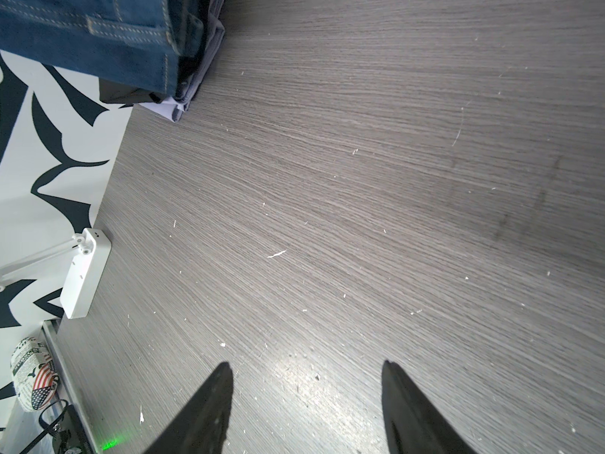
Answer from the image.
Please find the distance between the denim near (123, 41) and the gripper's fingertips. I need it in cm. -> 38.5cm
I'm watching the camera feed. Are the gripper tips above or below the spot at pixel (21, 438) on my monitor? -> above
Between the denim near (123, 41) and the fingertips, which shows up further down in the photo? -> the fingertips
